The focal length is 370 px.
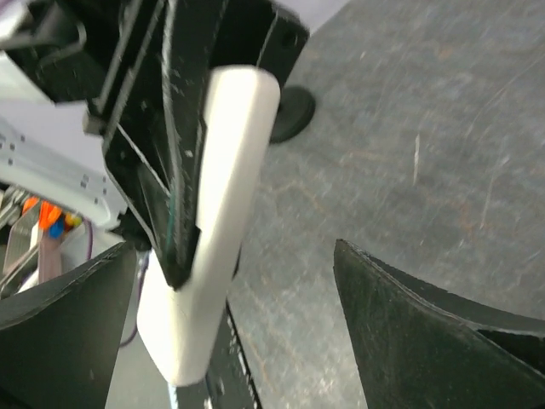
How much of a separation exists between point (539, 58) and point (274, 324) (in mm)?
435

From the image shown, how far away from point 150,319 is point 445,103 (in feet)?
1.490

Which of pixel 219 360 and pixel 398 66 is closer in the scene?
pixel 219 360

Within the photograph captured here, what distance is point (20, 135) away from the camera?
0.413 m

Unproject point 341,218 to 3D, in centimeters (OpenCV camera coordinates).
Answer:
(8.7, 1.8, 48.5)

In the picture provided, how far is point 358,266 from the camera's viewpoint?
12.2 cm

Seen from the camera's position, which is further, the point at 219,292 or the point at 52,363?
the point at 219,292

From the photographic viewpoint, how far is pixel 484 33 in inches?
19.63

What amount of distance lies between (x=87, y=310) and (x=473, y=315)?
9.4 centimetres

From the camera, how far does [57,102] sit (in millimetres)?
270

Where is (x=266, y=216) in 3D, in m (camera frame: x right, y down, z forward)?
(-0.011, 0.017, 0.558)

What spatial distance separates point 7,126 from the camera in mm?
401

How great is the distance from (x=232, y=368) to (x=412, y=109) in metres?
0.410

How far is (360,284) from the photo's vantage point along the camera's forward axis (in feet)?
0.392

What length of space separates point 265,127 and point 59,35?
0.173m

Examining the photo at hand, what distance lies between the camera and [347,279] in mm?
135

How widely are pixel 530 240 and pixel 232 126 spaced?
34.8cm

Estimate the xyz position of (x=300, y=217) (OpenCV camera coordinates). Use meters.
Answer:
(0.037, 0.018, 0.522)

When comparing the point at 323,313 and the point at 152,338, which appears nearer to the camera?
the point at 152,338

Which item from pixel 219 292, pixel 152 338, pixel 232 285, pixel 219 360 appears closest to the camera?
pixel 219 292

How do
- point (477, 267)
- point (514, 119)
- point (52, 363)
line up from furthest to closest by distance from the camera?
point (514, 119) > point (477, 267) > point (52, 363)

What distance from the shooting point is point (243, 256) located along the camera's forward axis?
1.787ft

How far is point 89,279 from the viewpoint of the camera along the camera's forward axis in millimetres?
99
